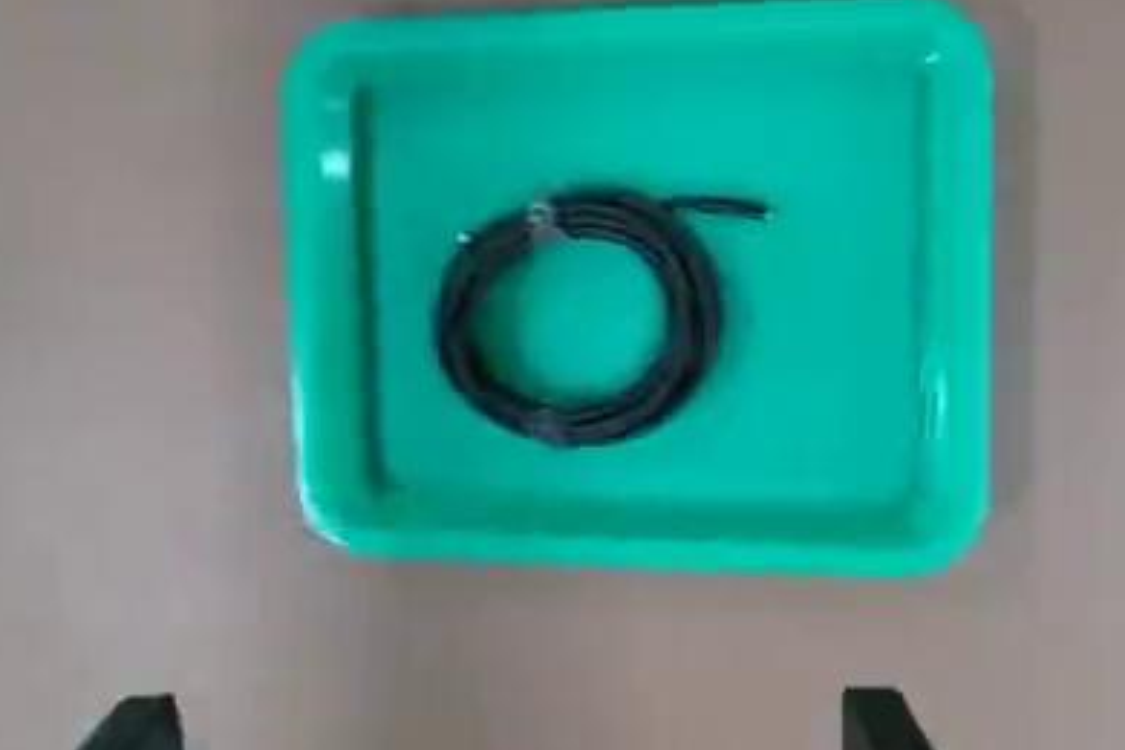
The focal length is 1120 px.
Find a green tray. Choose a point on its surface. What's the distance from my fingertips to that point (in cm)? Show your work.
Where the fingertips would meet: at (522, 696), depth ~ 15.6 cm
Green tray: at (959, 284), depth ~ 50.9 cm
Ahead = object depth - fingertip depth = 50.9 - 15.6 = 35.3 cm
Right of the fingertips ~ 18.0 cm
Down from the fingertips ~ -6.4 cm
Distance = sqrt(ahead**2 + right**2 + down**2) = sqrt(35.3**2 + 18.0**2 + (-6.4)**2) = 40.1 cm
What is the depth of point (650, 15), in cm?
51.7
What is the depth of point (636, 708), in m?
0.575
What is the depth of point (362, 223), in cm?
57.8
